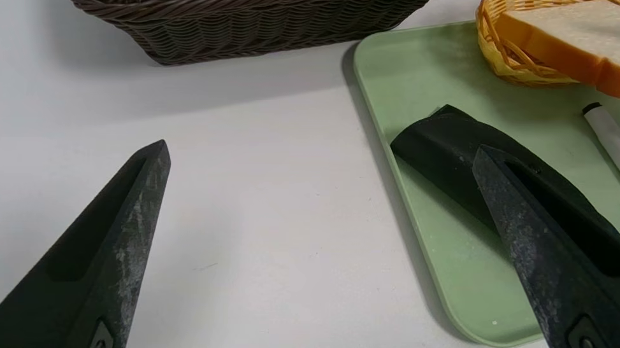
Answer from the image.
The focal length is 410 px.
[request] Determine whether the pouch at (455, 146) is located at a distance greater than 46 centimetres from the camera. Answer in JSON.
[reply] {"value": false}
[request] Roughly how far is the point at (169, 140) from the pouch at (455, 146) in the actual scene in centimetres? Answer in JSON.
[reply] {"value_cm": 21.3}
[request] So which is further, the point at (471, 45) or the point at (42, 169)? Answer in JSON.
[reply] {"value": "point at (471, 45)"}
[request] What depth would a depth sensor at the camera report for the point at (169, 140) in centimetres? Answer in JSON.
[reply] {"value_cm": 31.6}
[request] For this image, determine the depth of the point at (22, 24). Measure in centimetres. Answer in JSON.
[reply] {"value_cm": 34.9}
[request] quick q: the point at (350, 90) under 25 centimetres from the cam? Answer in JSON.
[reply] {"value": false}
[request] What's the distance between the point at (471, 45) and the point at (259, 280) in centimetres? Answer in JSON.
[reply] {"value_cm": 29.0}
